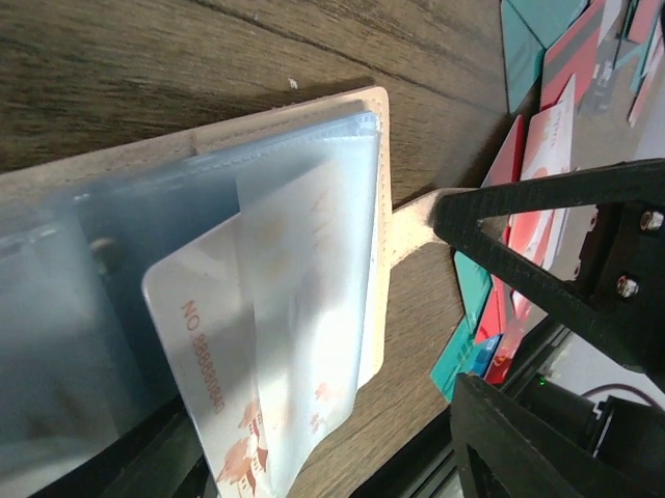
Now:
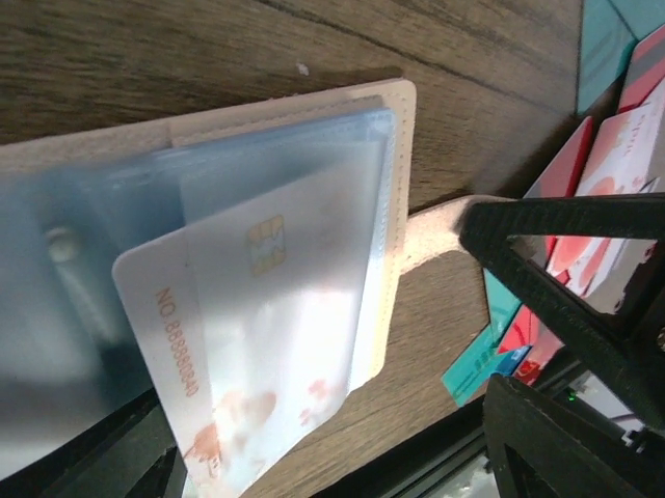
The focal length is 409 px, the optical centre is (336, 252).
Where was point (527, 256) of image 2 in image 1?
[495, 237]
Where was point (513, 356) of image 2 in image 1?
[488, 346]
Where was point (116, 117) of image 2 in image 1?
[142, 134]
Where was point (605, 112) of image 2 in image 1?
[531, 111]
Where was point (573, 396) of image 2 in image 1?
[543, 381]
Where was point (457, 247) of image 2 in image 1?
[432, 239]
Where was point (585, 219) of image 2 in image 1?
[540, 195]
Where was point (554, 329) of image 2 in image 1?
[530, 297]
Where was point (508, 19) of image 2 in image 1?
[447, 34]
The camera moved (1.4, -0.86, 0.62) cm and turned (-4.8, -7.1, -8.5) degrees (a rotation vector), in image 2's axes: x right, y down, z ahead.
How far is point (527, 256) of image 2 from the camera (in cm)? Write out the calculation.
Same point in image 1: (495, 237)
Lens distortion: small
Corrected for the turn = (495, 237) rotated by (4.8, 7.1, 8.5) degrees = (560, 230)
Shift in x = 560 - 527 = 33 px
Pixels from centre = 560 - 336 = 224 px
Depth = (focal length * move right - pixels from centre * move ahead) / shift = (409 * 1.4 - 224 * 0.62) / 33 = (572.6 - 138.88) / 33 = 433.72 / 33 = 13.1 cm
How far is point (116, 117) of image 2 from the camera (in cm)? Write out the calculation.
Same point in image 1: (142, 134)
Lens distortion: small
Corrected for the turn = (142, 134) rotated by (4.8, 7.1, 8.5) degrees = (217, 79)
Shift in x = 217 - 116 = 101 px
Pixels from centre = 217 - 336 = -119 px
Depth = (focal length * move right - pixels from centre * move ahead) / shift = (409 * 1.4 - (-119) * 0.62) / 101 = (572.6 - (-73.78)) / 101 = 646.38 / 101 = 6.4 cm
